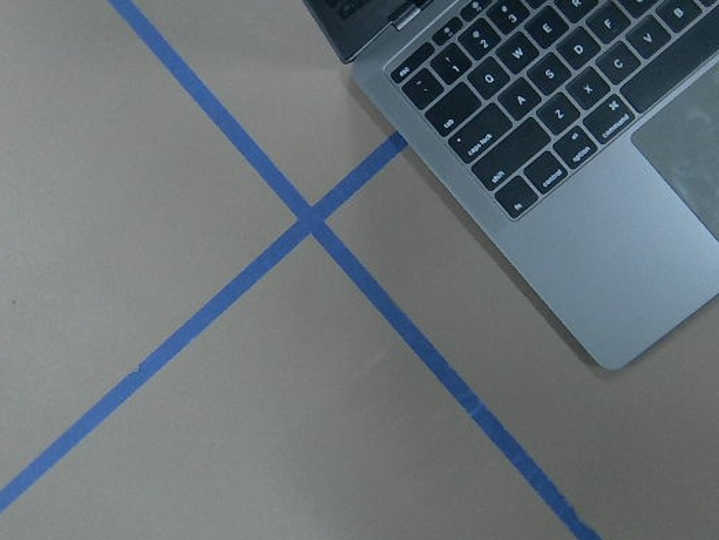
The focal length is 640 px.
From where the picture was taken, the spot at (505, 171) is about 0.33 m away.
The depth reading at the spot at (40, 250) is 0.37 m.
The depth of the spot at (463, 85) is 0.33 m.
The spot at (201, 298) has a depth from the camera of 0.36 m.
